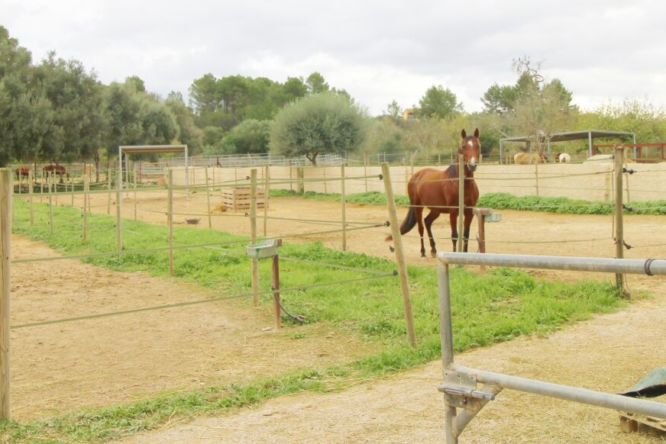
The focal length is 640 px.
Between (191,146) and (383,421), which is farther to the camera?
(191,146)

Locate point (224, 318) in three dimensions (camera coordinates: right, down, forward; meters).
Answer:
(-1.09, 0.97, 6.50)

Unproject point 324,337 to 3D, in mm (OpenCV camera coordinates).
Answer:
(-75, 994, 5592)

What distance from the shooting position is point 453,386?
6.64 feet

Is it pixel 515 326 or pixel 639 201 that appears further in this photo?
pixel 639 201

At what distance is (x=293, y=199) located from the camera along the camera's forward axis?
26684mm

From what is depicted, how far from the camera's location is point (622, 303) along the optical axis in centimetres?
624

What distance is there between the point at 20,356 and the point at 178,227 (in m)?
8.61

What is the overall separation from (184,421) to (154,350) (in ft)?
6.06

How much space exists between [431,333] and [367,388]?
48.8 inches

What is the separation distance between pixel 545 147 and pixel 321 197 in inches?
519

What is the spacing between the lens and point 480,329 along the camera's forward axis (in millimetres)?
5212

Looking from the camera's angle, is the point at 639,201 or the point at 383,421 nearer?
the point at 383,421

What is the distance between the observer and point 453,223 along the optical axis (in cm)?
961

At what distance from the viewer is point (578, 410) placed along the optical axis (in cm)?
346

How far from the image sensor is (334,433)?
11.1 ft

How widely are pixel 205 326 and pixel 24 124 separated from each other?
2944 cm

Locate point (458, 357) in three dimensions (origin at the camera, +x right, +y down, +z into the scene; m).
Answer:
(0.92, 0.98, 4.72)

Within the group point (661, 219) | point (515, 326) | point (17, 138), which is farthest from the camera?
point (17, 138)

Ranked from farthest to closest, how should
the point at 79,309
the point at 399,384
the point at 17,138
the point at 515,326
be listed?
the point at 17,138 → the point at 79,309 → the point at 515,326 → the point at 399,384

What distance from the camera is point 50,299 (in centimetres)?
765

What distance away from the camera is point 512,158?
97.5ft

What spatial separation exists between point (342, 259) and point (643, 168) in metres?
10.8
